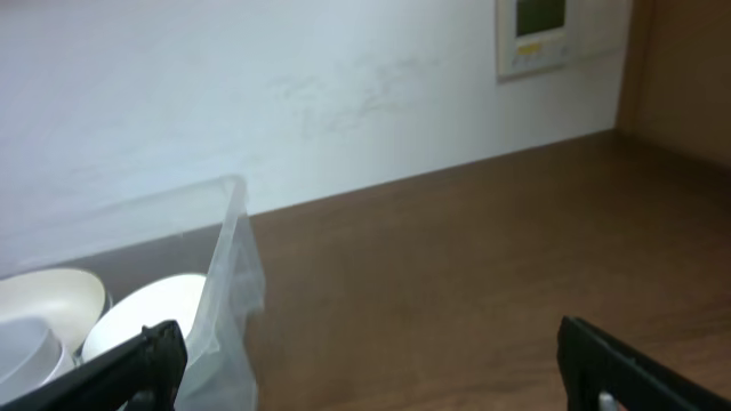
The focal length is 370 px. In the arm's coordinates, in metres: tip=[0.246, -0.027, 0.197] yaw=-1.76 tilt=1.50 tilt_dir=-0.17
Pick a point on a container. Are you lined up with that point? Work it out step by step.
Container: pixel (166, 234)
Spot straight below the gripper: below the picture
Offset right in the picture ~ -0.266 m
Offset up in the picture ~ 0.303 m
Picture right, in the arm's axes = (cos(yaw), sin(yaw)) = (cos(-1.76), sin(-1.76)) = (-0.188, -0.982)
Picture up, in the arm's axes = (-sin(yaw), cos(yaw)) = (0.982, -0.188)
Move = offset right * picture right + offset up * picture up = -0.266 * (-0.188, -0.982) + 0.303 * (0.982, -0.188) = (0.348, 0.204) m
Goal = tip + move = (0.246, -0.027) + (0.348, 0.204) = (0.594, 0.177) m
Distance to move = sqrt(0.348**2 + 0.204**2) = 0.403 m
Lined up (within 0.02 m)? 0.403 >= 0.02, so no
